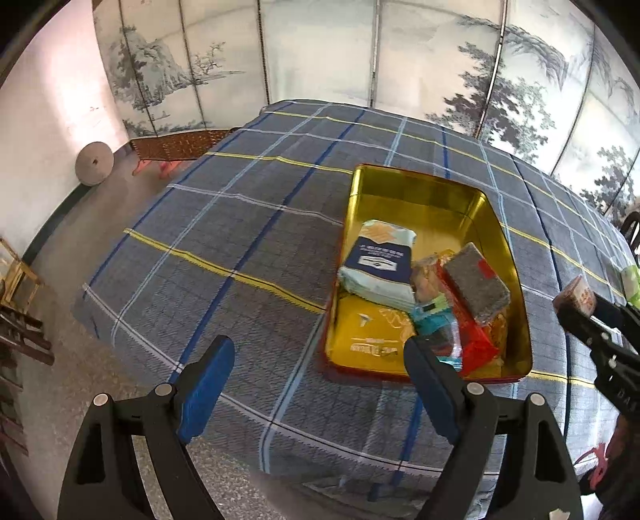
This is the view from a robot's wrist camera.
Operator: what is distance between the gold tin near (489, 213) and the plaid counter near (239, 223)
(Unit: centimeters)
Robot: 30.5
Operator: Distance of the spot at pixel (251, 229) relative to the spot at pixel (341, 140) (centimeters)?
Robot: 26.4
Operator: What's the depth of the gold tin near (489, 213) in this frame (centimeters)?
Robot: 23.8
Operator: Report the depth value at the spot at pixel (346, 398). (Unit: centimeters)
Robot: 17.3
